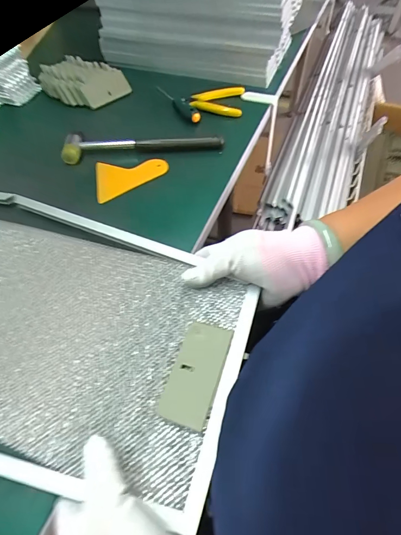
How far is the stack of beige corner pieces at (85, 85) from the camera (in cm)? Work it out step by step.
Edge pixels: (39, 73), (132, 92)
True size across the view ≈ 17.3 cm
Size in the image = √((132 − 39)² + (92 − 73)²) = 95 px
Focal length ≈ 320 px
Distance = focal length × true size / size in the image = 320 × 17.3 / 95 = 58.3 cm
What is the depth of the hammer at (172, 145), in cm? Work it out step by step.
Edge pixels: (61, 150), (222, 149)
True size across the view ≈ 24.3 cm
Size in the image = √((222 − 61)² + (150 − 149)²) = 161 px
Distance = focal length × true size / size in the image = 320 × 24.3 / 161 = 48.3 cm
